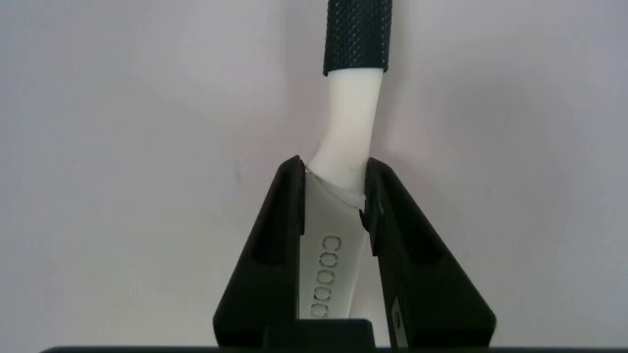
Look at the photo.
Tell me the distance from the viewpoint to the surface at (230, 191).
14.1 centimeters.

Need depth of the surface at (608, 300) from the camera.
14.5 centimeters.

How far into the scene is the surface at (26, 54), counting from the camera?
13.6 centimeters.

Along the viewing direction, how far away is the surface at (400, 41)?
13.4 centimeters.

